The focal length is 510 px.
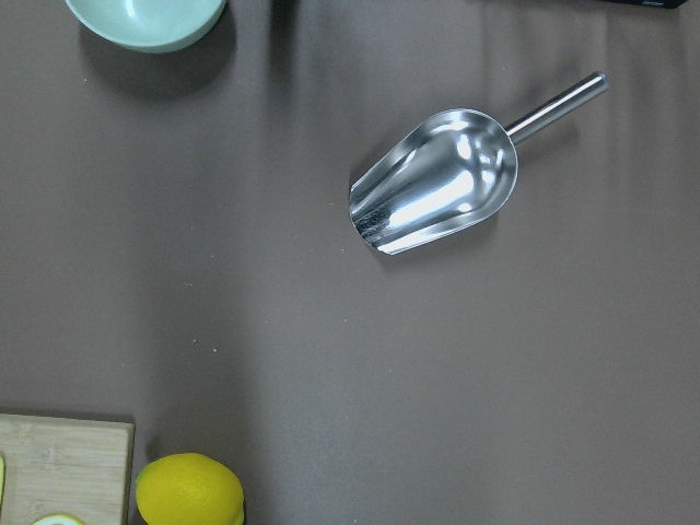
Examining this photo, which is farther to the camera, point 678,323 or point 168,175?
point 678,323

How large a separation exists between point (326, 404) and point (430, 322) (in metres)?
0.12

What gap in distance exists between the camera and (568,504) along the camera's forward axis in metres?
0.46

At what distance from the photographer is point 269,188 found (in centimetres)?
44.7

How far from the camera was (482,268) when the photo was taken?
45.9 cm

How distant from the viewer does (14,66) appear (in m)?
0.43

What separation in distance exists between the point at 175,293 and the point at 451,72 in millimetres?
316

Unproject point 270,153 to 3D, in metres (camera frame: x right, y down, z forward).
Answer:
(-0.071, -0.095, 0.448)

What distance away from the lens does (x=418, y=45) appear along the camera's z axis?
0.46 meters

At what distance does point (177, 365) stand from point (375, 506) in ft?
0.70

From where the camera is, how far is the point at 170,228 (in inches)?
17.37

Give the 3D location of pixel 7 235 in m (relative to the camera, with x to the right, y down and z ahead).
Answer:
(-0.295, -0.022, 0.432)

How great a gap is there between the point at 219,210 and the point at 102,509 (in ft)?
0.88

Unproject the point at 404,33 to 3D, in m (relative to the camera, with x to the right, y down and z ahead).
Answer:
(0.048, -0.206, 0.457)

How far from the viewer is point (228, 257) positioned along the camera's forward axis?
0.44m

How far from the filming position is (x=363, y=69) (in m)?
0.45

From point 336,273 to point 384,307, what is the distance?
53mm

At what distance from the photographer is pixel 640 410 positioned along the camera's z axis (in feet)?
1.53

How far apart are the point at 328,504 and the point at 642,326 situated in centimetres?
32.9
